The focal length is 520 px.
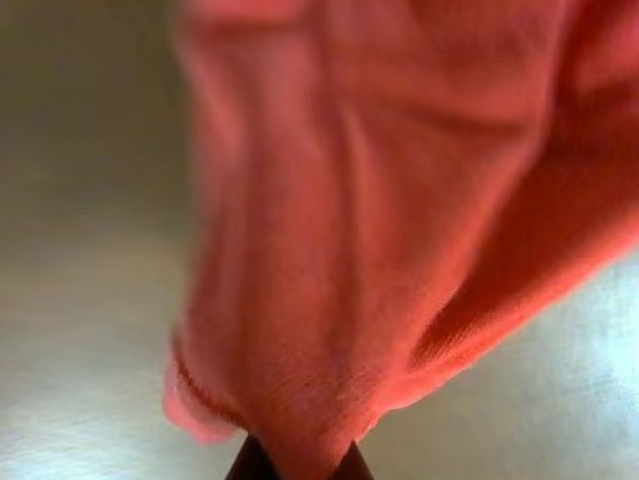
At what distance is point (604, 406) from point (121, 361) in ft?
0.58

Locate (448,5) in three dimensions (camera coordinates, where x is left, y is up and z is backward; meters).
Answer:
(-0.038, 0.069, -0.155)

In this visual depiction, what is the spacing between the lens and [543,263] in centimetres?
17.3

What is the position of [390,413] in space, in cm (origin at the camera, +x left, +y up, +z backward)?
(-2.6, -6.3, -19.2)

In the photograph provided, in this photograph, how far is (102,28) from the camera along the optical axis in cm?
15.7

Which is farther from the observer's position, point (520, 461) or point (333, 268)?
point (520, 461)

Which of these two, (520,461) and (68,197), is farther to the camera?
(520,461)

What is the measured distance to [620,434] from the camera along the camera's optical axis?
0.20 meters

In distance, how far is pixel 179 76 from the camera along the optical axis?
0.16 metres

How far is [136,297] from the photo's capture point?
0.18 metres

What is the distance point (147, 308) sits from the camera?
0.590ft

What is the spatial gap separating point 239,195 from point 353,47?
57 mm

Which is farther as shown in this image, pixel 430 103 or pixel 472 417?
pixel 472 417

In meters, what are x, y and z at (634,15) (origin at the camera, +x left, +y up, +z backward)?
(-0.093, 0.066, -0.155)

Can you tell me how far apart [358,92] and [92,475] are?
0.561 feet

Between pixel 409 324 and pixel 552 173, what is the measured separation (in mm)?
67

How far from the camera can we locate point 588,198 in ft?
0.56

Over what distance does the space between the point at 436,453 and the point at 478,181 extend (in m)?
0.10

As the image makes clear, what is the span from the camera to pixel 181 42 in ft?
0.52

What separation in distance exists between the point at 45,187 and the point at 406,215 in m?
0.12

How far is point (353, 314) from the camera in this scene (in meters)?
0.16
